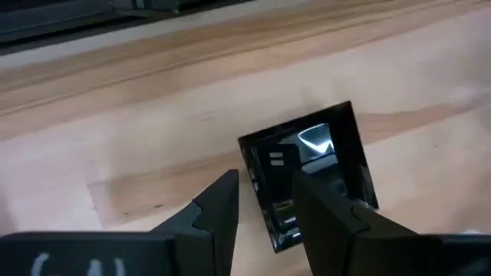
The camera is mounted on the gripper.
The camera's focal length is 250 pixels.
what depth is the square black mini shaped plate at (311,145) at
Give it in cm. 12.5
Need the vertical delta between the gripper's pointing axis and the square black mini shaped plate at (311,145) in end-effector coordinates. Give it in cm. up by 1.0
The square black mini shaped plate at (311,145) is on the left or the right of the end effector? right
